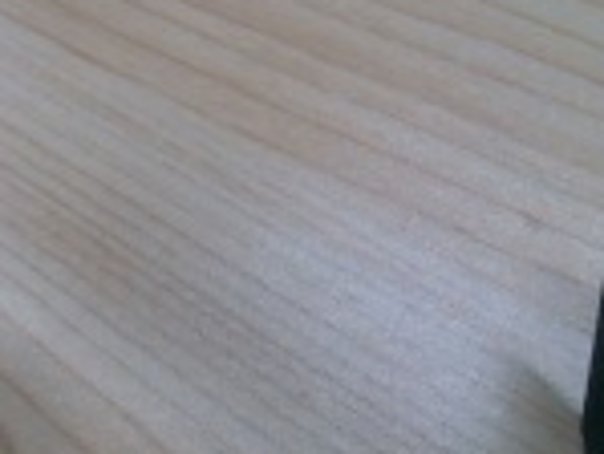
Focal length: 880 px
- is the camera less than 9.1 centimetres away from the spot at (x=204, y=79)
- no
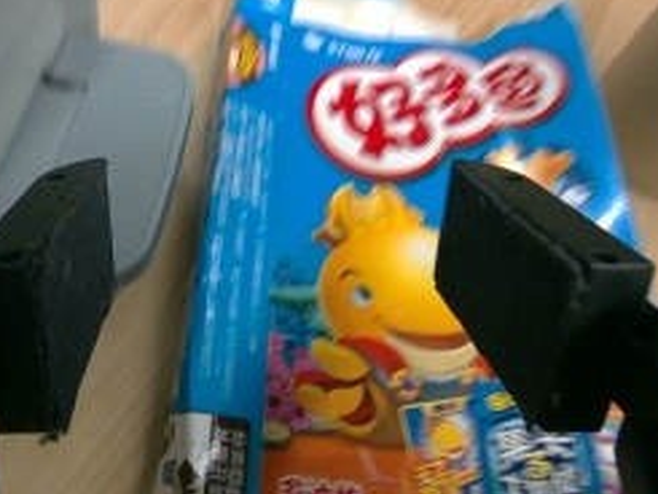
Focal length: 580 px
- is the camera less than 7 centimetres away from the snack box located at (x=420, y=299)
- no
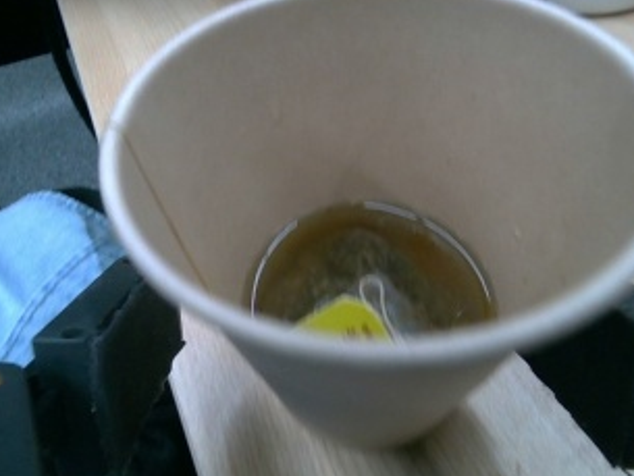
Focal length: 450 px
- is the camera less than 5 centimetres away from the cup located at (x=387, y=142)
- no
